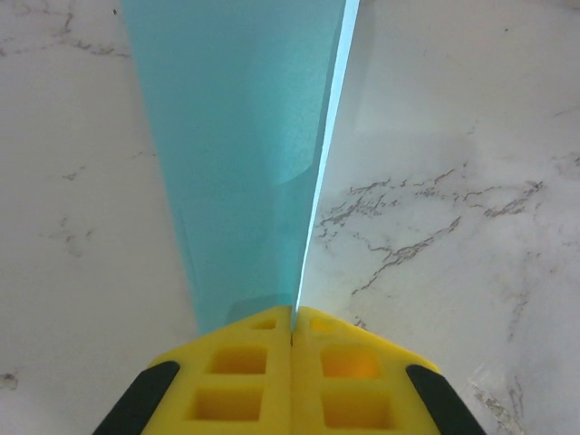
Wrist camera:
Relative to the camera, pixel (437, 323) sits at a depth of 10.8 centimeters.
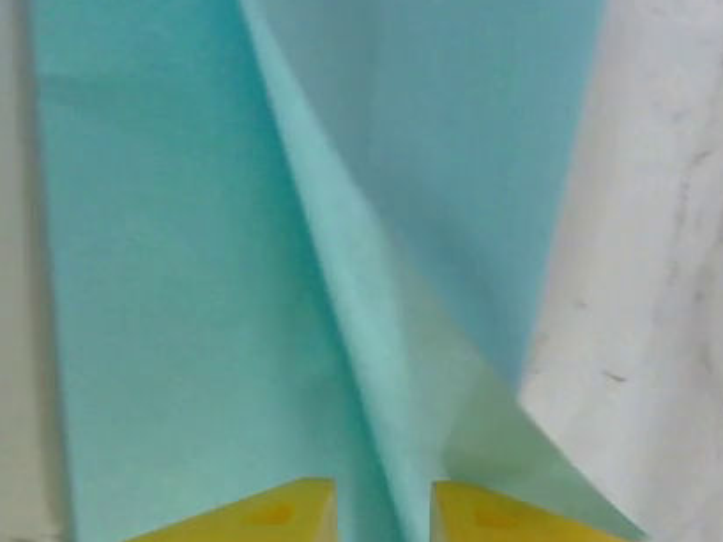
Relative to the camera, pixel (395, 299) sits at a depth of 10.9 centimeters.
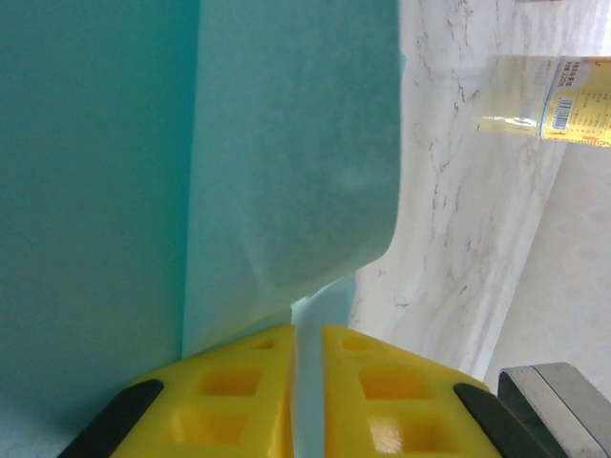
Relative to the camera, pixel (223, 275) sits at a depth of 7.6 centimeters.
